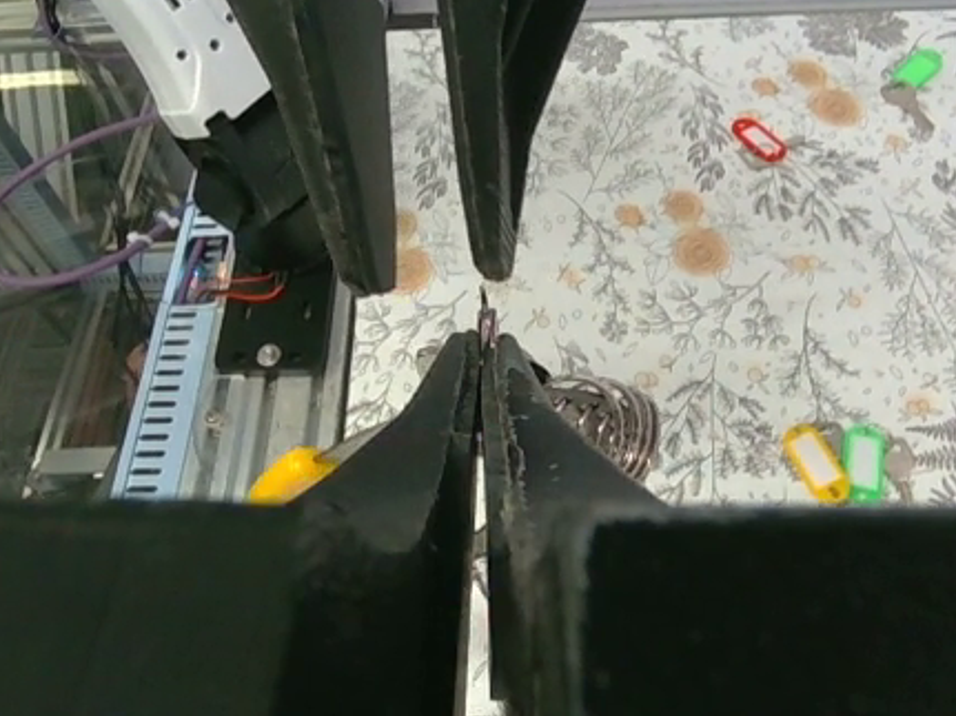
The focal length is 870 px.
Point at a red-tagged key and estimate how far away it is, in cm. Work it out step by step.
Pixel: (750, 131)
Edges: (735, 120), (782, 158)
Size in the image = sqrt((782 - 735)^2 + (158 - 120)^2) = 60 px
True size: about 4.6 cm
Distance = focal length * true size / size in the image = 870 * 4.6 / 60 = 66.7 cm
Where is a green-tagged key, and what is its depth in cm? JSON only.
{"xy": [863, 453], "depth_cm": 49.7}
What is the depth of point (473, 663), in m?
0.086
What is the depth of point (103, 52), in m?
0.750
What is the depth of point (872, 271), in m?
0.574
